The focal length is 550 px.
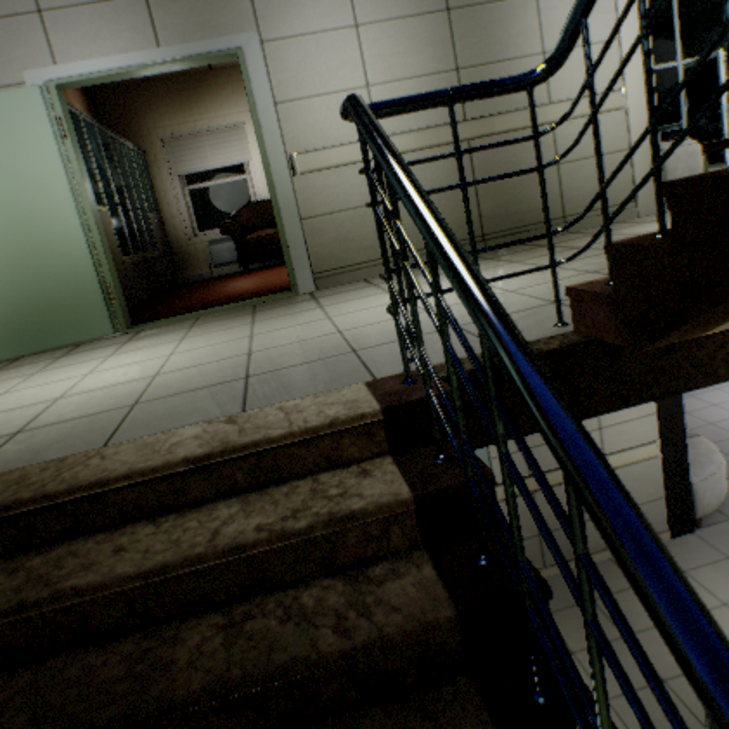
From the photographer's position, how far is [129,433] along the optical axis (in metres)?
2.05

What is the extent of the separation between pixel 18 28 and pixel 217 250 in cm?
532

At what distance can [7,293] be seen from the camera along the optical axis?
435 cm

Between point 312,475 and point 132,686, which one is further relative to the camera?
point 312,475

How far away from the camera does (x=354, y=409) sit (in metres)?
1.82

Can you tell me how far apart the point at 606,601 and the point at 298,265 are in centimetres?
428

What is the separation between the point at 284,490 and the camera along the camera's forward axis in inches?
69.3

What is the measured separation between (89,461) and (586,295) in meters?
1.82

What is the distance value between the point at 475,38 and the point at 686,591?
5.10 meters

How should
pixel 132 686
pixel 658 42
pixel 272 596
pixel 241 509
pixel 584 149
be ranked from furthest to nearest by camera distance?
pixel 658 42, pixel 584 149, pixel 241 509, pixel 272 596, pixel 132 686

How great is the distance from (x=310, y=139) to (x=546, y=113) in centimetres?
214

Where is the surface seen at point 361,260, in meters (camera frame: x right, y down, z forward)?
(-0.04, -0.96, 4.96)

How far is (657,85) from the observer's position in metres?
10.2

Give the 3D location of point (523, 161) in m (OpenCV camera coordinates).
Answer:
(1.46, -1.88, 5.01)

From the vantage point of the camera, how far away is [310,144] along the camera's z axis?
4643mm

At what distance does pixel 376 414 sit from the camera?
179 cm

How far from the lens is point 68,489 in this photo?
1.68 metres

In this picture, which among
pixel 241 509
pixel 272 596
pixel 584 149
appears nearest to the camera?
pixel 272 596

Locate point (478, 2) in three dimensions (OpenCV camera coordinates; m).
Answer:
(0.98, -3.14, 4.60)

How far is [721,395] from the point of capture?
9279 mm

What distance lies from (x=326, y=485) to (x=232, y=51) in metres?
4.06

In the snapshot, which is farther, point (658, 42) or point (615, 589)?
point (658, 42)
